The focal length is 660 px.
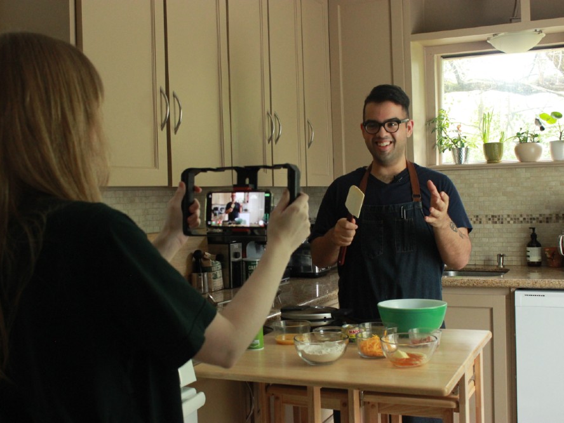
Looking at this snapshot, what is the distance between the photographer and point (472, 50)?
3.93 m

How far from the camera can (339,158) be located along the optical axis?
3.78 m

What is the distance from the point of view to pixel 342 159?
378 cm

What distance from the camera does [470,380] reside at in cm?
195

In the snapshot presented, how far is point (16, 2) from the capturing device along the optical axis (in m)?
2.05

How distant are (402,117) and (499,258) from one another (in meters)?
1.66

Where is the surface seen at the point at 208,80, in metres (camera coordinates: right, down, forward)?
(-0.29, -0.51, 2.57)

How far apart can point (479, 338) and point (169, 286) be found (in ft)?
4.29

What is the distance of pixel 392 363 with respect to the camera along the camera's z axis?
1688mm

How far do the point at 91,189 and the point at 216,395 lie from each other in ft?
5.02

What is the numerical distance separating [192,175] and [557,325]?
7.88 ft

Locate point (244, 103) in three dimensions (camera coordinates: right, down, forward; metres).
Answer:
(-0.16, -0.47, 2.84)

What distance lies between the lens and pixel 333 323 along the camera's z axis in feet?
6.77

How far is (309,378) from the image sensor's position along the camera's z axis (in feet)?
5.30

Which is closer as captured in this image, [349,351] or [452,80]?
[349,351]

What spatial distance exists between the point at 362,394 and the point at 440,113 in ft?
8.37

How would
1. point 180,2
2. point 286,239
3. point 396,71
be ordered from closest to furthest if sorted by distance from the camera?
1. point 286,239
2. point 180,2
3. point 396,71

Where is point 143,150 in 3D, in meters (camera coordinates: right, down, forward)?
(-0.46, -0.20, 2.20)

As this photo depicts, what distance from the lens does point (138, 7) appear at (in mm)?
2193

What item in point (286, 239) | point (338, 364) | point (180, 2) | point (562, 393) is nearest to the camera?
point (286, 239)

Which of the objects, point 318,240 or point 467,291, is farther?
point 467,291

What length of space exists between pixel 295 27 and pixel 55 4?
5.48 feet

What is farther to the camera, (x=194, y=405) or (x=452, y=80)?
(x=452, y=80)
